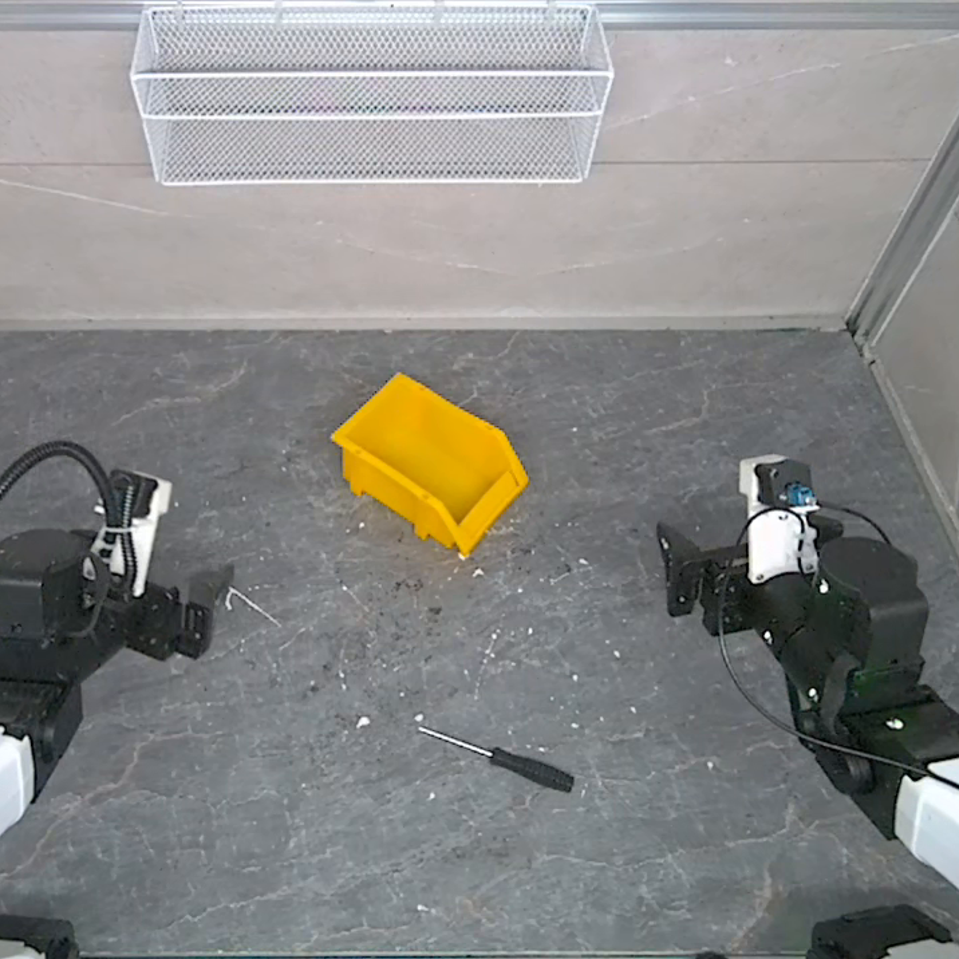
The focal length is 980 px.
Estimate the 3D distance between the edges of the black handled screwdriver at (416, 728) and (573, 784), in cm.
14.7
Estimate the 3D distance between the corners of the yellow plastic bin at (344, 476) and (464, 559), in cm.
15.2
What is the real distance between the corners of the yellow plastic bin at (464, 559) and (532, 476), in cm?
12.4
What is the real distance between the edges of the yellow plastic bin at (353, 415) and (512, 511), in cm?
19.6
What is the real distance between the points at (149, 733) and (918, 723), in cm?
62.6
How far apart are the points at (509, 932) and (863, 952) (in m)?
0.27
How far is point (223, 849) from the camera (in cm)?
83.5
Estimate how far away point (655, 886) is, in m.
0.82
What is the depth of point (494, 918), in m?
0.80
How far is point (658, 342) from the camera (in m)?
1.22
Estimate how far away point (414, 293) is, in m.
1.24
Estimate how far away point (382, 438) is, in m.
1.08
